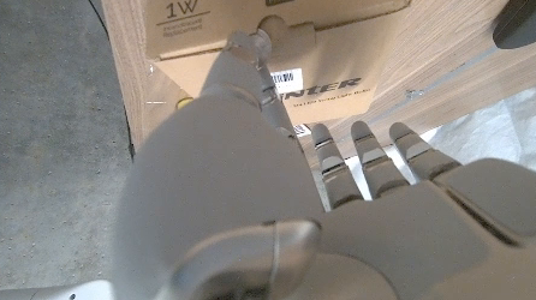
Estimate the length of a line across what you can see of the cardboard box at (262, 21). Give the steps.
Physical size ≈ 14.6 cm
Edge pixels: (147, 21), (398, 21)
Apparent size = 398 - 147 = 251 px
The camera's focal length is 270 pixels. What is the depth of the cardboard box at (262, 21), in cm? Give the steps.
Depth = focal length · physical size / apparent size = 270 · 14.6 / 251 = 15.7 cm
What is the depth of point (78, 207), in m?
0.709
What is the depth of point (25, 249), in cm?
64.2
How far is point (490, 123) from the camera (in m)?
0.633
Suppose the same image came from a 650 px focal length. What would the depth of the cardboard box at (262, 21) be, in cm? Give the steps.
Depth = focal length · physical size / apparent size = 650 · 14.6 / 251 = 37.8 cm
